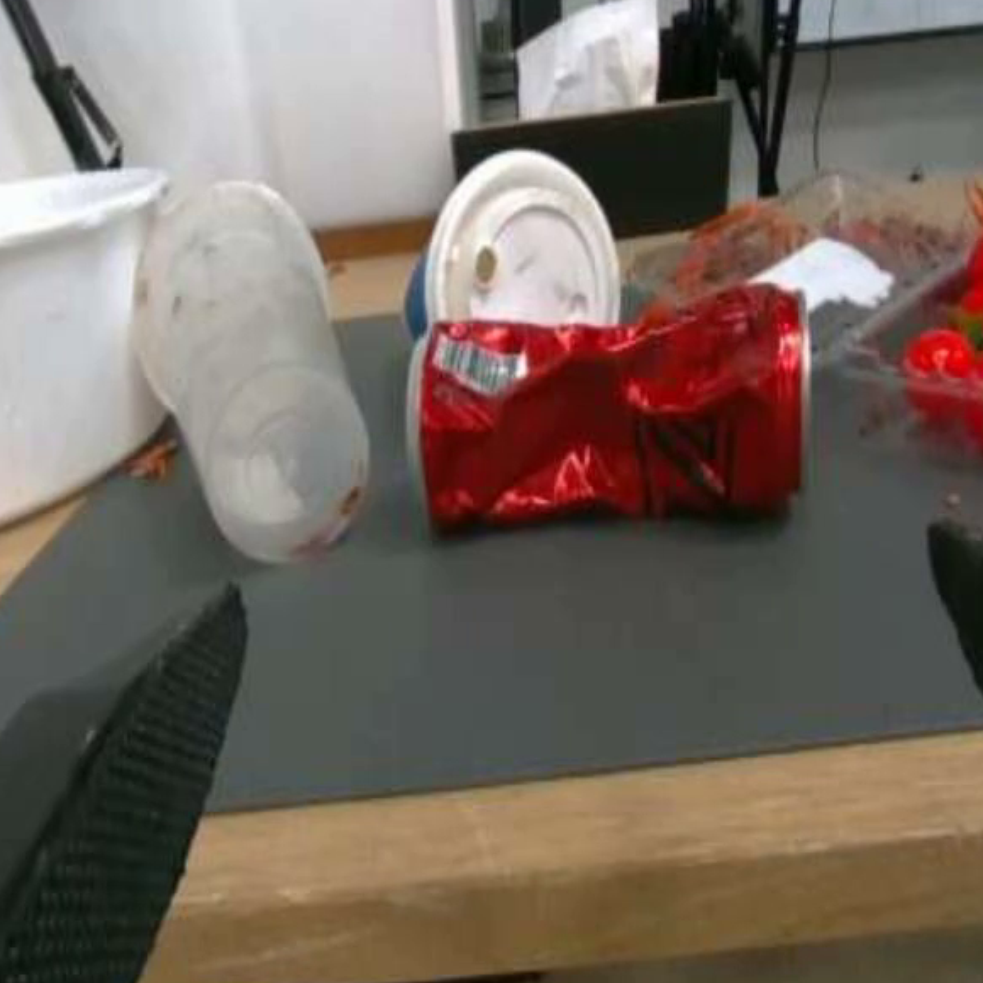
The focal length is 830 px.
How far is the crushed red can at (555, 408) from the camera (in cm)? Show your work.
True size ≈ 12.9 cm
Edges: (409, 415), (807, 398)
Size in the image = sqrt((807 - 409)^2 + (415 - 398)^2) = 398 px
Distance = focal length * true size / size in the image = 830 * 12.9 / 398 = 26.9 cm
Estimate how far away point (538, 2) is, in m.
0.862
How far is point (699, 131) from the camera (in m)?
0.678
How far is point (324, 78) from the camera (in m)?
0.715
